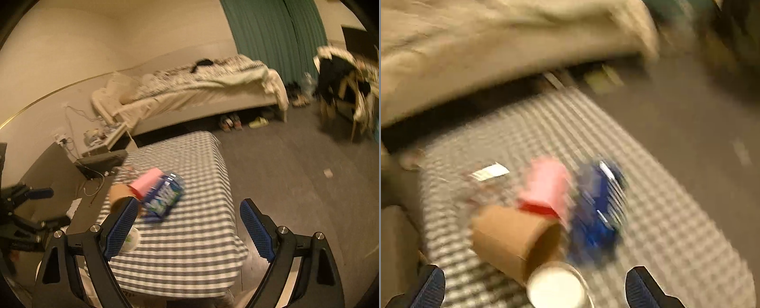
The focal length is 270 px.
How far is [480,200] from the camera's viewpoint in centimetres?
42.9

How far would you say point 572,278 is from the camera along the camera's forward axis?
23.9cm

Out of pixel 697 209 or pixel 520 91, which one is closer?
pixel 697 209

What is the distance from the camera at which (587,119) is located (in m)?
0.574

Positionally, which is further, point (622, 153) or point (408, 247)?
point (408, 247)

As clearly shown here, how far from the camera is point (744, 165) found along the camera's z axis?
1.121 meters

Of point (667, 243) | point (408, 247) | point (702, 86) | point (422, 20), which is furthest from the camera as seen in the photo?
point (702, 86)

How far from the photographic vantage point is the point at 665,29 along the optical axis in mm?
2687

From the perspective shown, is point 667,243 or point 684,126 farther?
point 684,126

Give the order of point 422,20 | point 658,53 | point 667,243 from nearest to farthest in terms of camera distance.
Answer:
1. point 667,243
2. point 422,20
3. point 658,53

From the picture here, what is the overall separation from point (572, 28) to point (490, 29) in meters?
0.461

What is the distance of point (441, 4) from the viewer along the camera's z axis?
1.716m

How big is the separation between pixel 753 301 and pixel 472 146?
577 mm

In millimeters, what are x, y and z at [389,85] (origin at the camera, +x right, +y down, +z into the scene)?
(-963, -420, 1203)

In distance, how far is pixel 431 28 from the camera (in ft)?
4.071

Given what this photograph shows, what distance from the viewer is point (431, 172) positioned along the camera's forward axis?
49.6 centimetres

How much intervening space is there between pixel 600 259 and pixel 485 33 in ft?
4.362

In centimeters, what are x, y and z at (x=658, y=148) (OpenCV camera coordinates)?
(42.3, -3.6, 125.3)

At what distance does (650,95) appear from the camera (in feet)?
5.363

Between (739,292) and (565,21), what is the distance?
1489 mm

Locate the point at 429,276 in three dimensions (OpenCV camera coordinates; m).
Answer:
(-0.057, 0.049, 0.090)

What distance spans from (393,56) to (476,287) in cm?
142.1

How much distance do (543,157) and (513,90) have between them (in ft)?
4.659
